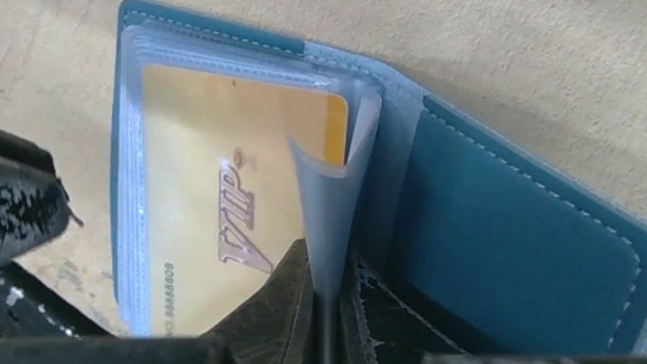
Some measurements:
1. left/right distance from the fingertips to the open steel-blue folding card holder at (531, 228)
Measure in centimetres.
4.2 centimetres right
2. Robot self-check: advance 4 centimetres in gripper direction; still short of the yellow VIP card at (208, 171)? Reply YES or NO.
NO
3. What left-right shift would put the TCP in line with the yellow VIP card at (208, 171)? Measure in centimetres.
3.2 centimetres left
